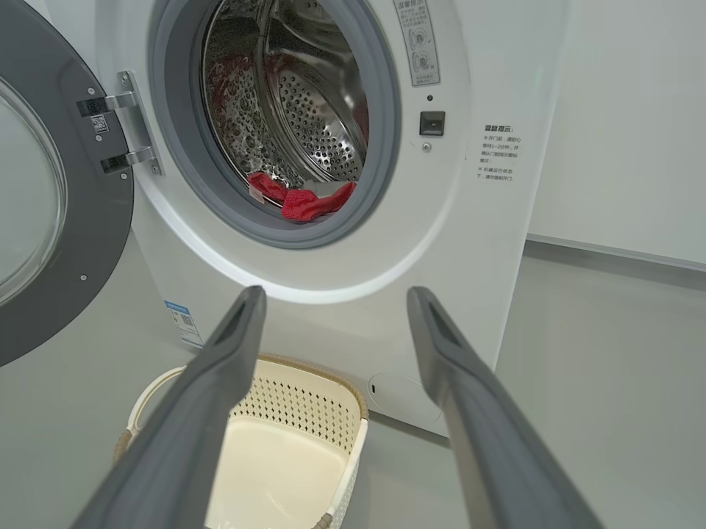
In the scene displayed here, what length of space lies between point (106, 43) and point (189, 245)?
0.268 metres

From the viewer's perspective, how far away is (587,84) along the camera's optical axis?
28.70 inches

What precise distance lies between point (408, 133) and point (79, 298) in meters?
0.452

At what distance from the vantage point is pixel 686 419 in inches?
23.21

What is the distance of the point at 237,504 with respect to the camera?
1.527ft

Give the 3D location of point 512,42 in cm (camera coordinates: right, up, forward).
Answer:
(11.3, 15.9, 27.6)

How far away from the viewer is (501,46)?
28.0cm

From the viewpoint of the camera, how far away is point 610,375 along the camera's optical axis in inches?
26.45

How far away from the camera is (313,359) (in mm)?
552

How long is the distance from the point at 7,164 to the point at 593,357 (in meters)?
0.946

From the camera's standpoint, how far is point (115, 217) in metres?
0.460

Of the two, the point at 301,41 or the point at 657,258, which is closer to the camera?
the point at 301,41

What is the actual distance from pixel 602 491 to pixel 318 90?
0.828 m

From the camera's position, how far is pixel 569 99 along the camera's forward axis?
75.2cm

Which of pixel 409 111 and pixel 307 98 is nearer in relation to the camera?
pixel 409 111

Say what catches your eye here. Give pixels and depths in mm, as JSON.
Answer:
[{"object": "washing machine door", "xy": [101, 220], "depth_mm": 446}]

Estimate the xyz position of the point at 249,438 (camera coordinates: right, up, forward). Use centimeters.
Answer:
(-16.8, -28.3, 55.5)

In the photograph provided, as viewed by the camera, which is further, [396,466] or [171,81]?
[396,466]
